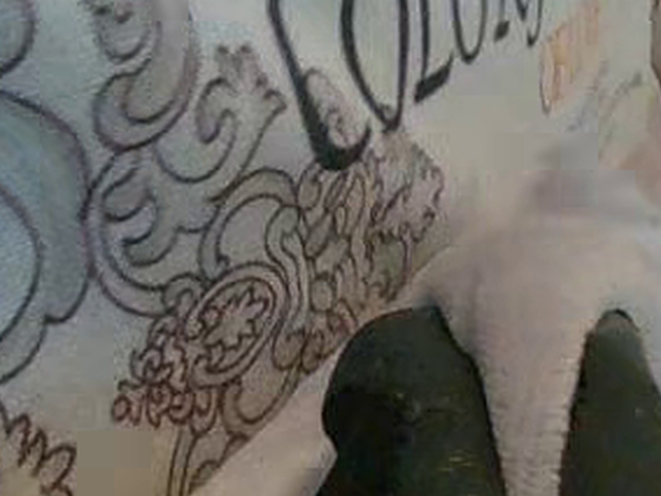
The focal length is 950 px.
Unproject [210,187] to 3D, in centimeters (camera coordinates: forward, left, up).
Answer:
(20.4, 2.5, 1.2)

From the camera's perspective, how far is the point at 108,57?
176mm

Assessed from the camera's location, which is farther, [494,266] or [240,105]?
[240,105]

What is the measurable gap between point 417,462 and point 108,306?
120mm

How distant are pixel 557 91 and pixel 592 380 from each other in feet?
1.481

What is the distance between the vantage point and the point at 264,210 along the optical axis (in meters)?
0.224

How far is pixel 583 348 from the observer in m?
0.076

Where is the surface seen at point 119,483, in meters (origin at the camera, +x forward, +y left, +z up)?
(0.182, 0.039, -0.044)

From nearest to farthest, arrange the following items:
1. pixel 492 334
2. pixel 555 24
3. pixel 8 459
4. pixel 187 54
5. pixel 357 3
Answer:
pixel 492 334, pixel 8 459, pixel 187 54, pixel 357 3, pixel 555 24

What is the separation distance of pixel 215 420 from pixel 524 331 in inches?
5.57

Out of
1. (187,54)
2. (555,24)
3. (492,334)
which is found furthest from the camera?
(555,24)

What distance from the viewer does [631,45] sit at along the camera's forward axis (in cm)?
72.9

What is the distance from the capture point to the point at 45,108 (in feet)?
0.530

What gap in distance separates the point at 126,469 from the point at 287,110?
0.093 meters

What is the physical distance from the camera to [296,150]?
0.238 m

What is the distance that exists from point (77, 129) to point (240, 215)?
0.174 ft

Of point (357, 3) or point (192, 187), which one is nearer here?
point (192, 187)

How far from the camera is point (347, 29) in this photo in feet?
0.861

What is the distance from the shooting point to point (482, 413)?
0.238 ft

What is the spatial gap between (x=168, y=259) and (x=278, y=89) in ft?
0.187

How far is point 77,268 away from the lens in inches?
6.69

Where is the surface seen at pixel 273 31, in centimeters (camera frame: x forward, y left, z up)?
(22.6, 1.3, 5.0)
